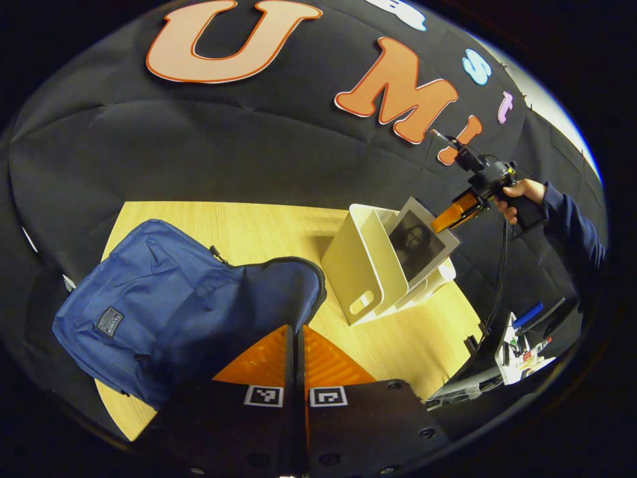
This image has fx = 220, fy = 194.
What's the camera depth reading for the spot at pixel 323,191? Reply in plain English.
Estimated at 698 mm.
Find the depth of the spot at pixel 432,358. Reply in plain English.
Around 452 mm.
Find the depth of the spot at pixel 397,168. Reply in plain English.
Its depth is about 693 mm.
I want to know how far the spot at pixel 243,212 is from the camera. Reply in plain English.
614 mm, roughly.
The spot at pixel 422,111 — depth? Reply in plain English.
Depth: 470 mm.
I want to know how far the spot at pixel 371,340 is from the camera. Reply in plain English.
About 441 mm from the camera.
